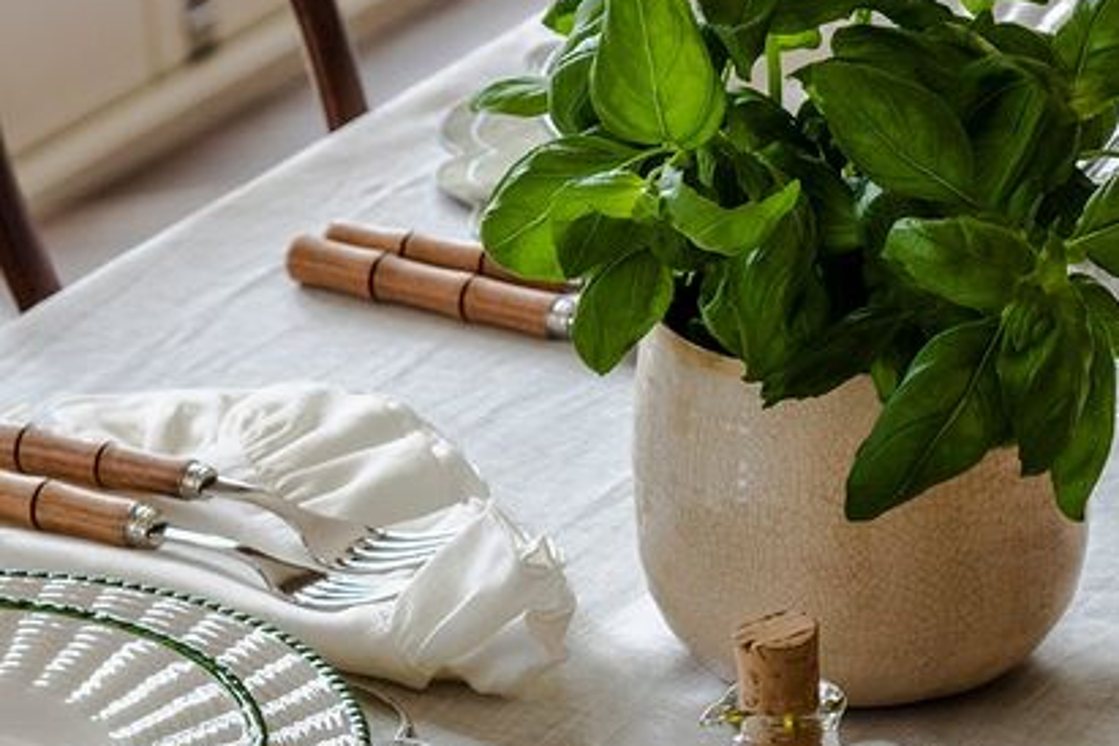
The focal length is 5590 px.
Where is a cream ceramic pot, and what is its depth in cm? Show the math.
Position in the image: (804, 543)
Edge pixels: (635, 447), (1049, 627)
Size in the image = √((1049 - 635)² + (627 - 447)²) = 451 px
True size ≈ 13.6 cm
Depth = focal length × true size / size in the image = 5590 × 13.6 / 451 = 168.6 cm
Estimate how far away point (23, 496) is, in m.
1.822
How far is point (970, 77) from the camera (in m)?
1.604
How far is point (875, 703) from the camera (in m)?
1.712
